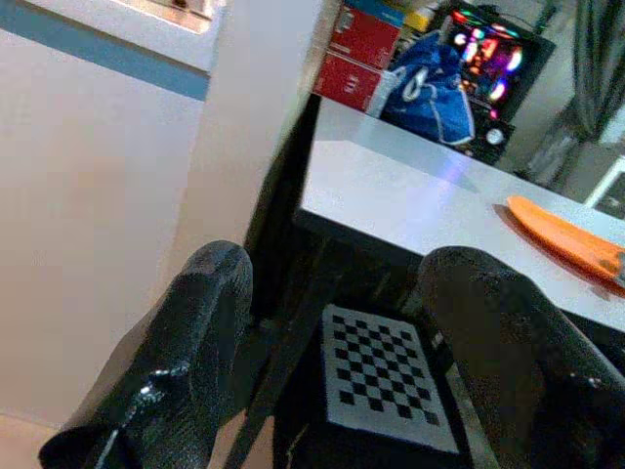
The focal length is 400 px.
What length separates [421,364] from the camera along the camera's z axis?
0.943 meters

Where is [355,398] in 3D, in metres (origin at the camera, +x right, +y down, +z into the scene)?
(0.093, 0.348, 0.807)

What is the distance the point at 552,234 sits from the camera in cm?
55.9

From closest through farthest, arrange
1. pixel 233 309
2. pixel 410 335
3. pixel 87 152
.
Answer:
pixel 233 309 → pixel 87 152 → pixel 410 335

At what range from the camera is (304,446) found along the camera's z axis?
766mm

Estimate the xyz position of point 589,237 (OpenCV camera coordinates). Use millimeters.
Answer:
(420, 13, 588)

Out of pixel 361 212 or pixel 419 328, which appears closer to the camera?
pixel 361 212

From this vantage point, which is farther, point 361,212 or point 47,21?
point 47,21

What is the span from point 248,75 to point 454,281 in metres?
0.428

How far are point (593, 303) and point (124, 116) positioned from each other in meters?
0.567

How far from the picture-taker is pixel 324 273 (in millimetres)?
390

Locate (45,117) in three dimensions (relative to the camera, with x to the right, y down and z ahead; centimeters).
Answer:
(-34.3, -14.4, 50.8)

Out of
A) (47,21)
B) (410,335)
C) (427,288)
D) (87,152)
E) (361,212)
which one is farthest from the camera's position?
(410,335)

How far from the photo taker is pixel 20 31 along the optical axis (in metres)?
0.461

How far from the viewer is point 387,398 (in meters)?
0.830

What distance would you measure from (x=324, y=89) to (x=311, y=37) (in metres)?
0.584

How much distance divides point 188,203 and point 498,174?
0.701m

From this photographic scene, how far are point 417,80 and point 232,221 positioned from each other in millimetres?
707

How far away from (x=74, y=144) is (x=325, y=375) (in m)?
0.631

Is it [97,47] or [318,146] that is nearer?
[97,47]

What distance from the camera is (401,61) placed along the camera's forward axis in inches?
41.58

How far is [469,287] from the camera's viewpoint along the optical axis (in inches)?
3.22

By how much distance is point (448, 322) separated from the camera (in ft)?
0.307
